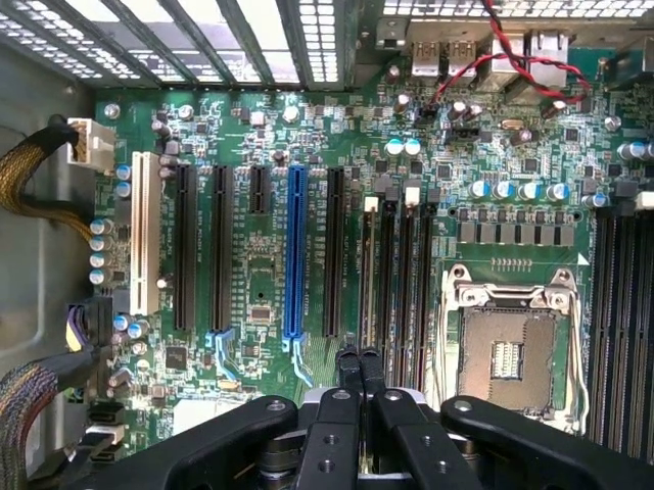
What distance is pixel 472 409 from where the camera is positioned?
101 mm

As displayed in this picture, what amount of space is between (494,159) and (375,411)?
0.160 meters

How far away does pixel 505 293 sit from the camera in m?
0.214

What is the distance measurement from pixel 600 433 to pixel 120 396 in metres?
0.268

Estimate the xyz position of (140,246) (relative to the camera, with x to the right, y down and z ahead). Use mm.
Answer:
(-98, -2, 212)

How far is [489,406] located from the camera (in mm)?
103

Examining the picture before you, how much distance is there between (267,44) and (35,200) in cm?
12.8

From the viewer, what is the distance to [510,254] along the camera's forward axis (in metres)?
0.217

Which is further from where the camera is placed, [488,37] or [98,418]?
[98,418]

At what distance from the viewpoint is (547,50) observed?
0.184 meters

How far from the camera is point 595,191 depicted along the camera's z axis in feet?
0.694

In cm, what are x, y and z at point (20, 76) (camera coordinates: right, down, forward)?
(-14.0, -8.0, 18.2)

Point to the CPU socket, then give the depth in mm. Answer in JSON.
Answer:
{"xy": [508, 352], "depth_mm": 217}

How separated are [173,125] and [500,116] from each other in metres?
0.179

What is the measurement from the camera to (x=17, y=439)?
14.9 centimetres

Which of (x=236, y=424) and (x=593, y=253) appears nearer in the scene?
(x=236, y=424)

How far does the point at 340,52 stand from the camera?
6.70 inches

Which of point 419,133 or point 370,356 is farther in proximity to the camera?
point 419,133
